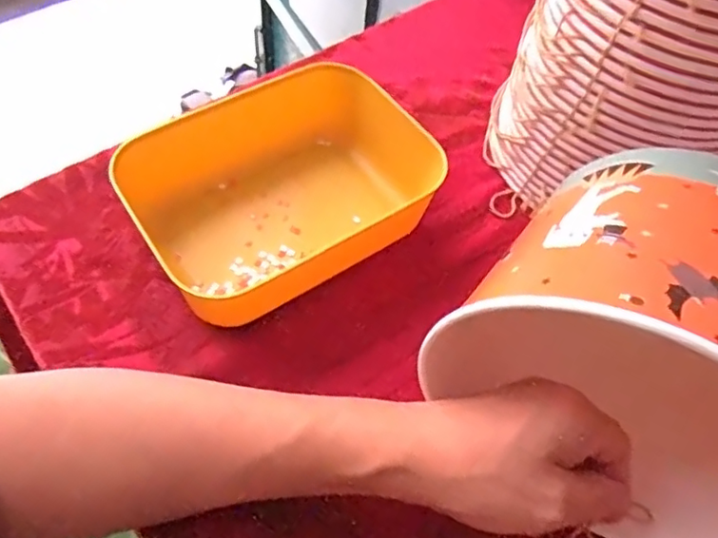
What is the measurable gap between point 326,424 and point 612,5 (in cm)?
25.5

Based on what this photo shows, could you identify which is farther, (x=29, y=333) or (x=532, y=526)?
(x=29, y=333)

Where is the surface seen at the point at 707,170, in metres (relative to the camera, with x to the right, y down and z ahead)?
(0.161, -0.046, 0.276)

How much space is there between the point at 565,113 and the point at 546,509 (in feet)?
0.760

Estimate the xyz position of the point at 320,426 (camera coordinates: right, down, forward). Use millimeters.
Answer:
(-18, 71, 259)

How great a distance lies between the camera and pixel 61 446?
0.255 metres

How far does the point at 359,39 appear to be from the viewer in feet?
1.708

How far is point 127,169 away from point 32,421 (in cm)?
17.2

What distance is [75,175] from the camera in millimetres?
421

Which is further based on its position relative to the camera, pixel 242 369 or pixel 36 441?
pixel 242 369

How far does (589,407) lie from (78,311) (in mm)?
299

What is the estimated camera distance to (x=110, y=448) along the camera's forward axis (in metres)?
0.261

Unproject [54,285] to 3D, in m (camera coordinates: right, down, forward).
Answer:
(-0.200, 0.011, 0.365)

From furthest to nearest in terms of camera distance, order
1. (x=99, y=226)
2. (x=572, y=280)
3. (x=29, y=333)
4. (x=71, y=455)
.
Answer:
1. (x=99, y=226)
2. (x=29, y=333)
3. (x=71, y=455)
4. (x=572, y=280)

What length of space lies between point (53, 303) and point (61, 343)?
3.0 cm

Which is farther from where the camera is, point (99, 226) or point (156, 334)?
point (99, 226)

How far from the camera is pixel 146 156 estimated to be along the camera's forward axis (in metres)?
0.371

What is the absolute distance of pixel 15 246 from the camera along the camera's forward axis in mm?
378

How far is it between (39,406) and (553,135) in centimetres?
33.4

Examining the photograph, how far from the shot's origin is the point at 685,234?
241mm

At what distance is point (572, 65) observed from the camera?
1.124 ft

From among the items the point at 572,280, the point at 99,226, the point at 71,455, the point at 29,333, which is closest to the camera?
the point at 572,280

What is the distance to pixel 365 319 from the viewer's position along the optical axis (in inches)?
15.53
